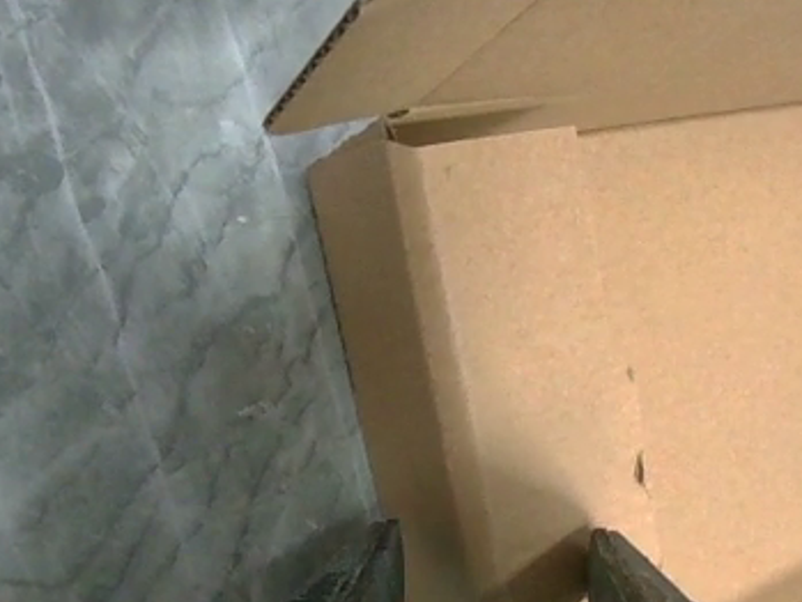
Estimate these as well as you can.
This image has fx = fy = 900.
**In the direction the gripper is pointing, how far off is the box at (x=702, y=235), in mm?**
The box at (x=702, y=235): 82 mm.

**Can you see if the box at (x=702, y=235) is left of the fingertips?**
no

